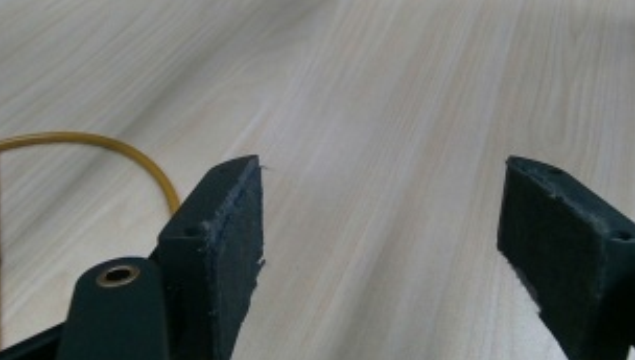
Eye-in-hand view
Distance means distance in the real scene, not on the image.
Measured point to point, point [193, 335] and point [435, 260] are 0.139 meters apart.
Point [201, 325] and point [594, 59] differ in depth, and the closer of them is point [201, 325].
The distance from the camera to point [347, 220] is 0.209 meters.
The distance from the camera to point [412, 201] comes out to 0.214 meters.
